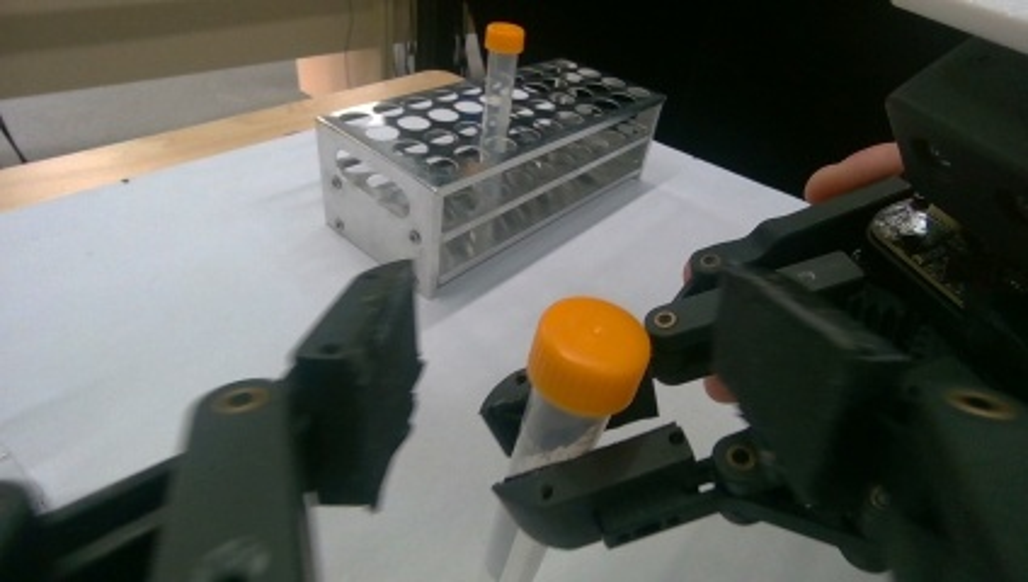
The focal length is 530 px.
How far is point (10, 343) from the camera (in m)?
0.24
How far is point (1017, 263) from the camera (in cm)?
8.8
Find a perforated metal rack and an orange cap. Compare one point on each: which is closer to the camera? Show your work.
Perforated metal rack: pixel (432, 202), depth ≈ 26.2 cm
Orange cap: pixel (590, 345), depth ≈ 7.9 cm
Comparison: 7.9 < 26.2
Closer to the camera: orange cap
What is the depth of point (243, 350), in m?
0.26
